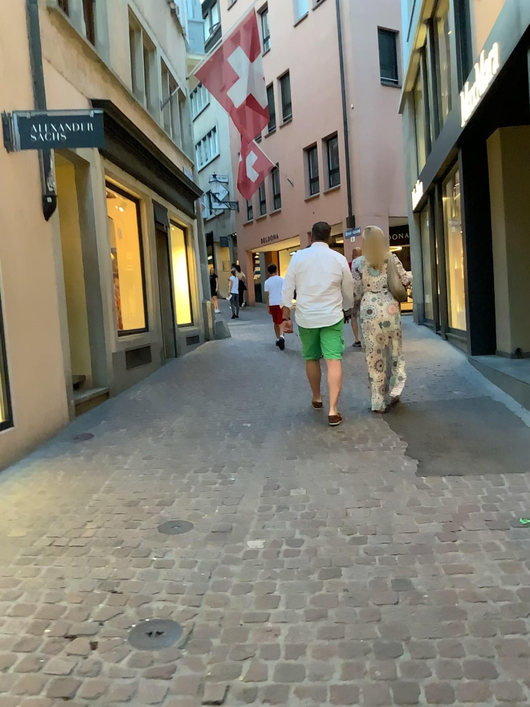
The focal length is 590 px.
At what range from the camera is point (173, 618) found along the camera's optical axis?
2.35m

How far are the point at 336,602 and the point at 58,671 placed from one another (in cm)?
106

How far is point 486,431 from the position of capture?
4441 mm

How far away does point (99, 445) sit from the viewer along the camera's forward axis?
4977 millimetres

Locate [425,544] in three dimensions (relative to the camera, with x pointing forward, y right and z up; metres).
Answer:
(2.76, 0.76, -0.93)

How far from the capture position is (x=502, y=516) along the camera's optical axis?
2969mm

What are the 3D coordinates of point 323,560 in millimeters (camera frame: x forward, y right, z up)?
(2713, 274, -994)

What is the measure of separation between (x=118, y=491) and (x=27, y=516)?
0.57m

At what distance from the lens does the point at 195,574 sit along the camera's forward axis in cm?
269

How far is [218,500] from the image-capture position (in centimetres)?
358

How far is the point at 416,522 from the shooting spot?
119 inches

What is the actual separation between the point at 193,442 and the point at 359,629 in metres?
2.91

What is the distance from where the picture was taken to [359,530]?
2996mm

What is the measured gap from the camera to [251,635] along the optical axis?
86.8 inches

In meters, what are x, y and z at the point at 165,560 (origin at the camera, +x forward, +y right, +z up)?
(2.83, -0.47, -1.04)

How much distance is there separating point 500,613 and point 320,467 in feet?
6.43
